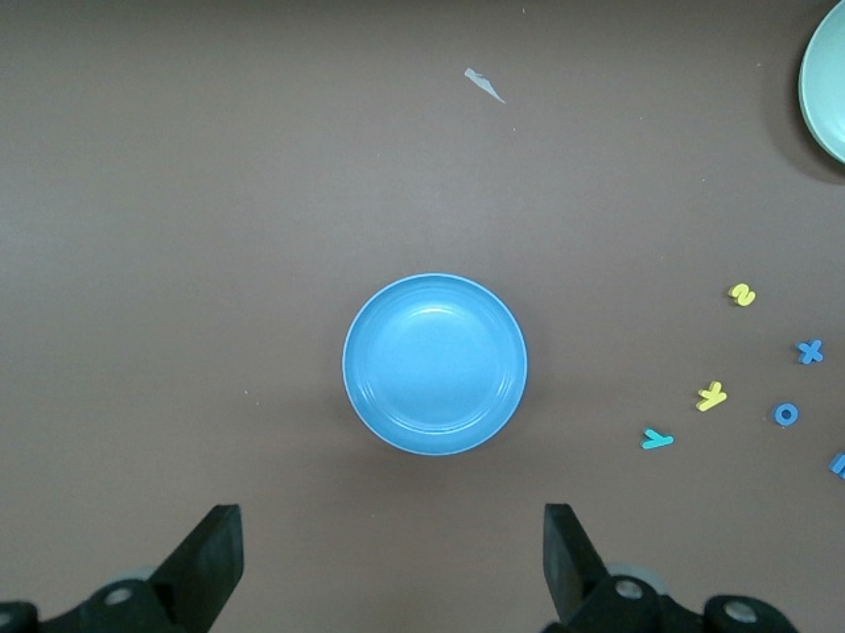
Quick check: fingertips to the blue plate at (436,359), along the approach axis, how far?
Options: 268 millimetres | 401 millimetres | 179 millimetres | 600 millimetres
401 millimetres
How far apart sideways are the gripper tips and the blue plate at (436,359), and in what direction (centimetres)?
2.0 centimetres to the right.
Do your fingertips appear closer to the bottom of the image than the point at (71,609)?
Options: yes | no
no
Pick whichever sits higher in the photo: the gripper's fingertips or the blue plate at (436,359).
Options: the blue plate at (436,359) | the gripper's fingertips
the blue plate at (436,359)
